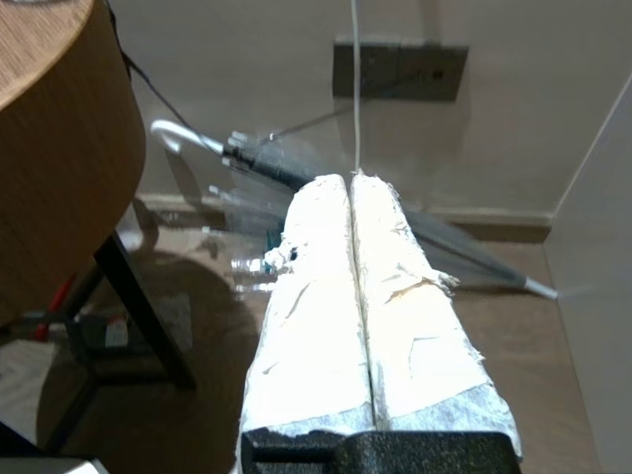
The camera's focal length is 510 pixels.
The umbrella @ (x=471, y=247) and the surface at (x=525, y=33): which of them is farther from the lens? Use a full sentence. Of the umbrella @ (x=471, y=247) and the surface at (x=525, y=33), the one sitting further away is the umbrella @ (x=471, y=247).
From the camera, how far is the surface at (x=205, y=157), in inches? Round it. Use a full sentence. From where the picture was taken, the surface at (x=205, y=157) is about 33 inches away.
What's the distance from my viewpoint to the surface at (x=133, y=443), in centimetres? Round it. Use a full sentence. The range from the camera to the surface at (x=133, y=443) is 76 centimetres.
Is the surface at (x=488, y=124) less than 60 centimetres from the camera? No.
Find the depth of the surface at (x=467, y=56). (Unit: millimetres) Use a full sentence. The surface at (x=467, y=56) has a depth from the camera of 663 millimetres.
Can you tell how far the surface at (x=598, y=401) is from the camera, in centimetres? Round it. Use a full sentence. The surface at (x=598, y=401) appears at a camera distance of 76 centimetres.
